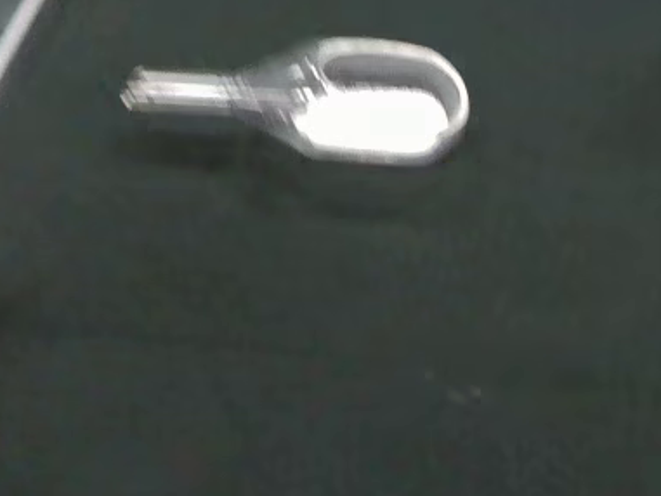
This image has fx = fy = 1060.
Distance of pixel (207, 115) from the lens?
0.339 m
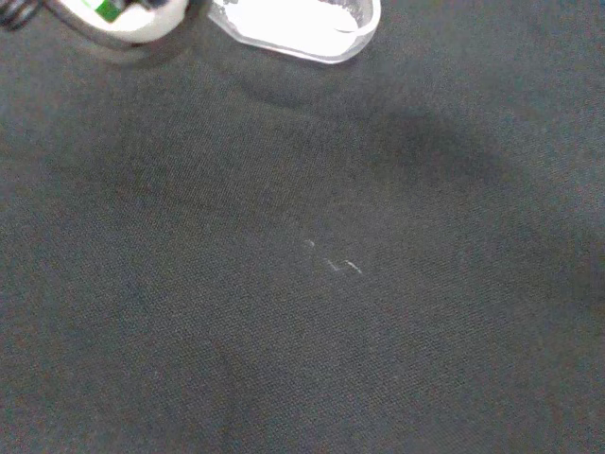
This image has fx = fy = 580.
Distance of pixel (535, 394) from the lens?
0.160 m
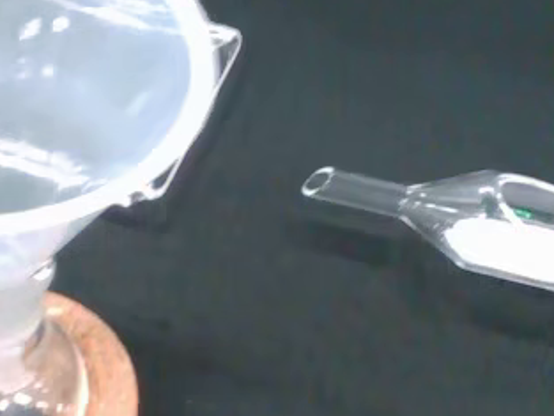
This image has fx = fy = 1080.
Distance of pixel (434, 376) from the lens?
0.354 m
